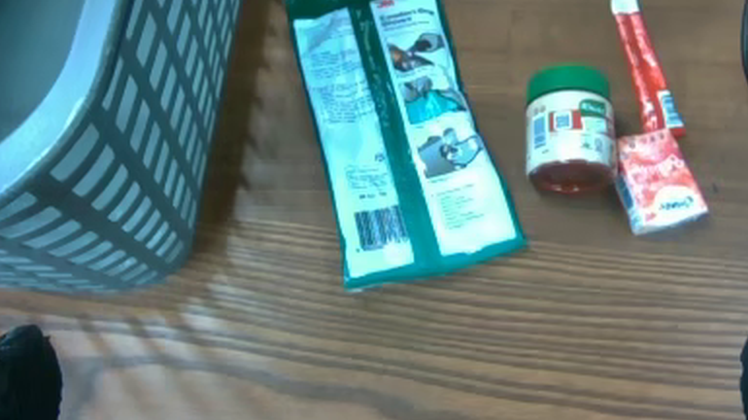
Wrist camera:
The side of the gripper that the barcode at pixel 381,226 is on is the left.
The barcode at pixel 381,226 has a depth from the camera of 0.473m.
The teal packet at pixel 420,195 lies ahead of the gripper tips, along the gripper axis, by 0.346m.
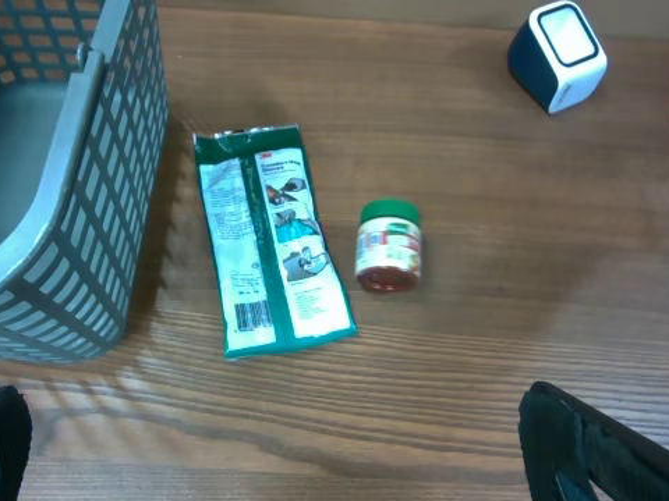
The side of the gripper that the barcode at pixel 251,312 is on is the left.
The teal packet at pixel 282,292 has a depth from the camera of 0.484m.
The barcode at pixel 251,312 lies ahead of the gripper tips, along the gripper axis, by 0.325m.
